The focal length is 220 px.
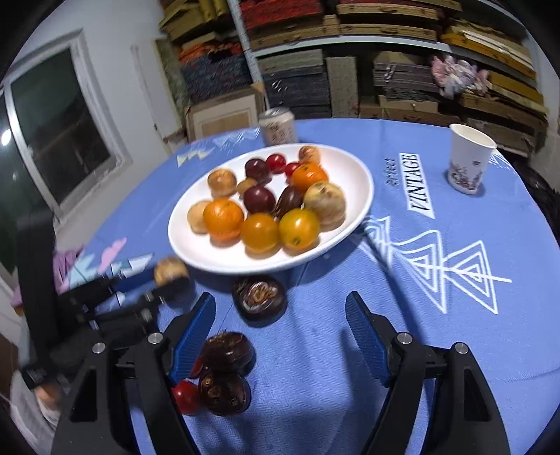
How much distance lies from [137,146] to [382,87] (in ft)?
5.017

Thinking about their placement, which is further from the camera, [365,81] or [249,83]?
[249,83]

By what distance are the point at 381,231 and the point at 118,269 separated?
0.373 metres

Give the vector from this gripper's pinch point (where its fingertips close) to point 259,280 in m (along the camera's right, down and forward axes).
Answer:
(-0.019, -0.002, 0.047)

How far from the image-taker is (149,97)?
1023 mm

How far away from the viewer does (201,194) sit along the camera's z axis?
0.309 metres

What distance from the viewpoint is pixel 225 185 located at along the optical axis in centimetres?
29.3

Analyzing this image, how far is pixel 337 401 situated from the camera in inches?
4.49

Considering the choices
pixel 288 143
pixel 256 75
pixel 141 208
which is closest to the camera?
pixel 288 143

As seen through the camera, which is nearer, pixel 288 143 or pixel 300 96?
pixel 288 143

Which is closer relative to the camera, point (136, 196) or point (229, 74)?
point (136, 196)

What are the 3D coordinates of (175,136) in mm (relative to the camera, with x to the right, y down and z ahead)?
(-784, -760, 1337)

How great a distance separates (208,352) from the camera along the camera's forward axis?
131mm

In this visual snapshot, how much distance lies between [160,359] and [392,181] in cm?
30.9

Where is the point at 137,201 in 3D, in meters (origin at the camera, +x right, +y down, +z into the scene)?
(-0.340, -0.089, 0.422)

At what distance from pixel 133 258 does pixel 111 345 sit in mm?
239

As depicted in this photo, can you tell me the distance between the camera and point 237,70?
1081 millimetres

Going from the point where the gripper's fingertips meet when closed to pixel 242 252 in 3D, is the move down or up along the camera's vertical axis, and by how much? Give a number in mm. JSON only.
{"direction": "up", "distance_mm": 22}

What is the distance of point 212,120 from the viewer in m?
1.248

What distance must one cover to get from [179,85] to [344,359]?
1.830m

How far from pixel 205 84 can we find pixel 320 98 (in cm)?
85.3

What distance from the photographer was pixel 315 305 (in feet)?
0.569

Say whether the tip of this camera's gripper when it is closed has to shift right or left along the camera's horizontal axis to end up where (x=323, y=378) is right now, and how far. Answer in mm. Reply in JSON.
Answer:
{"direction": "right", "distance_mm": 29}

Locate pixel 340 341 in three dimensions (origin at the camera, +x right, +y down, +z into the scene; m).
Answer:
(0.045, 0.077, 0.145)

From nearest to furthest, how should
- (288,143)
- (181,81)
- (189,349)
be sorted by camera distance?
(189,349) → (288,143) → (181,81)

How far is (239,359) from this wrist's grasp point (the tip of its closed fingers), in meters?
0.053

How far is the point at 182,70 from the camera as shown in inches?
44.81
